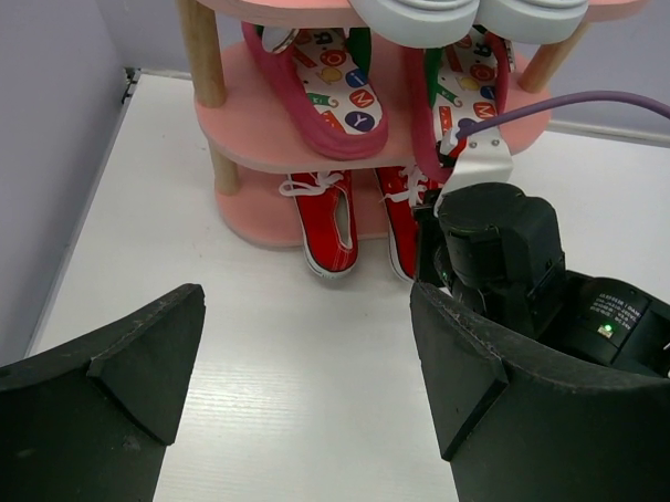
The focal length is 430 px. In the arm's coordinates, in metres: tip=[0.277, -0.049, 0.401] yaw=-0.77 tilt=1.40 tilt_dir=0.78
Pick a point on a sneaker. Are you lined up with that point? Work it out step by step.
Sneaker: pixel (415, 9)
Spot straight below the gripper: (283, 424)
Offset right in the picture ≈ 0.059 m
Offset up in the picture ≈ 0.171 m
Picture right, in the arm's axes = (cos(yaw), sin(yaw)) = (cos(-0.77), sin(-0.77)) = (0.718, -0.696)
Picture up, in the arm's axes = (-sin(yaw), cos(yaw)) = (0.696, 0.718)
Move = offset right × picture right + offset up × picture up = 0.059 × (0.718, -0.696) + 0.171 × (0.696, 0.718) = (0.161, 0.082) m
Goal = tip + move = (0.277, -0.049) + (0.161, 0.082) = (0.438, 0.033) m
Length of the move = √(0.161² + 0.082²) = 0.181 m
Lined up (within 0.02 m)? 0.181 ≥ 0.02, so no
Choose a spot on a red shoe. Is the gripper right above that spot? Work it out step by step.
Red shoe: pixel (322, 195)
Spot straight below the gripper: (283, 424)
Offset right in the picture ≈ 0.036 m
Offset up in the picture ≈ 0.256 m
Picture right, in the arm's axes = (cos(yaw), sin(yaw)) = (cos(-0.77), sin(-0.77)) = (0.718, -0.696)
Picture up, in the arm's axes = (-sin(yaw), cos(yaw)) = (0.696, 0.718)
Move = offset right × picture right + offset up × picture up = 0.036 × (0.718, -0.696) + 0.256 × (0.696, 0.718) = (0.204, 0.159) m
Goal = tip + move = (0.277, -0.049) + (0.204, 0.159) = (0.481, 0.110) m
Length of the move = √(0.204² + 0.159²) = 0.259 m
Lined up (within 0.02 m)? 0.259 ≥ 0.02, so no
